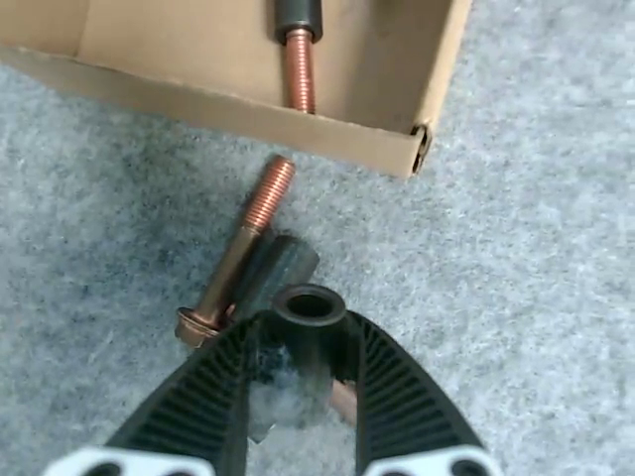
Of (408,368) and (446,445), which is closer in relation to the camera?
(446,445)

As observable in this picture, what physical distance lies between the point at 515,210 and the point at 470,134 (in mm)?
32

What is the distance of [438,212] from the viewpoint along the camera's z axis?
16.2 centimetres

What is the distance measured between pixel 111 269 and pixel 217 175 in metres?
0.055

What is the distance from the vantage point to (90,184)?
177 millimetres

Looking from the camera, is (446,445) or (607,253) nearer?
(446,445)

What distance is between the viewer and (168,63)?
6.91 inches

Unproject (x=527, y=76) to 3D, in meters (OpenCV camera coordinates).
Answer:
(0.071, -0.058, 0.162)

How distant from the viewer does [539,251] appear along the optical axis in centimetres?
15.7

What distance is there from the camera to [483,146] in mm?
162

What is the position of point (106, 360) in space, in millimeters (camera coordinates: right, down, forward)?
(-85, 47, 171)

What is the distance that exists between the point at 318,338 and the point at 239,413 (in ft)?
0.087

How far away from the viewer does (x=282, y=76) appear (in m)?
0.170

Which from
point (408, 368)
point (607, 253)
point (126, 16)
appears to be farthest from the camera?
point (126, 16)

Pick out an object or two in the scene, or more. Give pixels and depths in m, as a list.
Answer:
- spare sleeve [276,265]: 0.154 m
- loose bolt [244,248]: 0.162 m

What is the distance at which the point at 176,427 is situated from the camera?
0.268 ft

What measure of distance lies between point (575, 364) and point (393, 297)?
6.5 cm

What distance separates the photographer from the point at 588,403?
152mm
